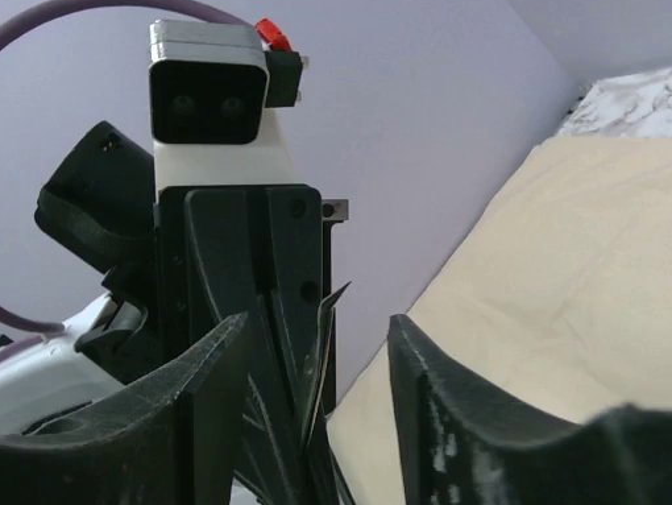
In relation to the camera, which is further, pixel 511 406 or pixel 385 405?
pixel 385 405

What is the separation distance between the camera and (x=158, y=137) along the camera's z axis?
0.201m

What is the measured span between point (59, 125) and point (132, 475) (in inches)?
29.08

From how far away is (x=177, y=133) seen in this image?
20.1cm

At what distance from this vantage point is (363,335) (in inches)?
34.22

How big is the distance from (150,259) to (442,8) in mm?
706

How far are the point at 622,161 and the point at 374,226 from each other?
0.364 meters

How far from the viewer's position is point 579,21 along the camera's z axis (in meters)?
0.762

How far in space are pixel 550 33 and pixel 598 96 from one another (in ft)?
0.430

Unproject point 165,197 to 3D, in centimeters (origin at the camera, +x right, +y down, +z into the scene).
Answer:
(-6.4, -2.1, 19.3)

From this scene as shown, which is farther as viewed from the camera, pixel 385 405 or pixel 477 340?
pixel 385 405

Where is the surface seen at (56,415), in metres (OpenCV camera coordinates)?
(-0.216, 0.126, 0.394)

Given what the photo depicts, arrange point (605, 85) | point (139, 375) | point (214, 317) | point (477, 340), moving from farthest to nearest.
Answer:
point (605, 85)
point (477, 340)
point (139, 375)
point (214, 317)

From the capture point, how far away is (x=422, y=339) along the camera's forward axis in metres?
0.119

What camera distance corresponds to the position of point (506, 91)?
0.857 metres

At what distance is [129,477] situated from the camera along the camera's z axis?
6.5cm

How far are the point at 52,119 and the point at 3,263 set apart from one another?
207 millimetres

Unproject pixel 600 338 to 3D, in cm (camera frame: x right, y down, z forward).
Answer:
(26.8, 8.7, 51.7)

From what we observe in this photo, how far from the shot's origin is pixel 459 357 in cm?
67.1

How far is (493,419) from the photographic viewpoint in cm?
7.2

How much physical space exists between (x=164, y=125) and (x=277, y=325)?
0.088 meters

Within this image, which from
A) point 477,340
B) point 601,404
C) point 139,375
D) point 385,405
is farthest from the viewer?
point 385,405

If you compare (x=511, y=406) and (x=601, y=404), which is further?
(x=601, y=404)
